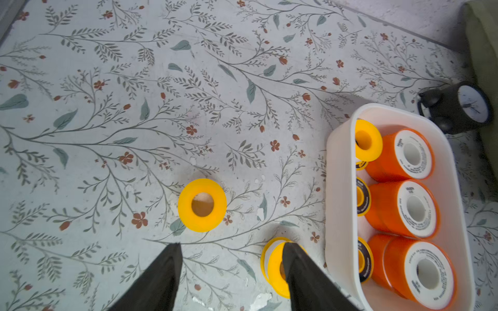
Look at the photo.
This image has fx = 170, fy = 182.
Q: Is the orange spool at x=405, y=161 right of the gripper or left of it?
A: Right
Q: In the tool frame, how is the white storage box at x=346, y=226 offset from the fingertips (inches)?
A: Right by 5.0in, then down by 2.8in, then forward by 3.2in
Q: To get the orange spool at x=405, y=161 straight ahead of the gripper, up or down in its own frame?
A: Down
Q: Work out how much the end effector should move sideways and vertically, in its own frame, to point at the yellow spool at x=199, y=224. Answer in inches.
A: Left by 1.7in, then down by 2.8in
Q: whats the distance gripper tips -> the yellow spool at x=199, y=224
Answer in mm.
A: 117mm
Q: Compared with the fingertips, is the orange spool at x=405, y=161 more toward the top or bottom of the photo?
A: Top
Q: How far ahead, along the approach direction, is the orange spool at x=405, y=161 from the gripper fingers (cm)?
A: 14.7cm
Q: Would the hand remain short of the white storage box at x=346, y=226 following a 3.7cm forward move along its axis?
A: Yes
